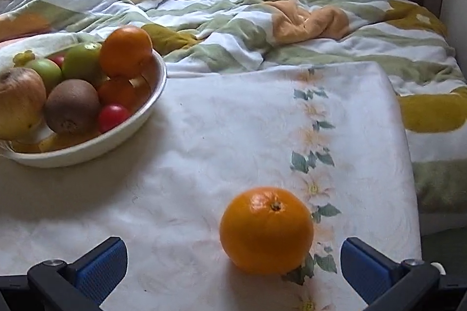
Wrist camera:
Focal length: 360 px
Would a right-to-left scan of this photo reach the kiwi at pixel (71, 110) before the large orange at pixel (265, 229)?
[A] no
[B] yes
[A] no
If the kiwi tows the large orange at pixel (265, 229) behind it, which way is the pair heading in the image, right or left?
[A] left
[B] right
[A] left
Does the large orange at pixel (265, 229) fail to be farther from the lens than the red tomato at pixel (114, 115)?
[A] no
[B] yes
[B] yes
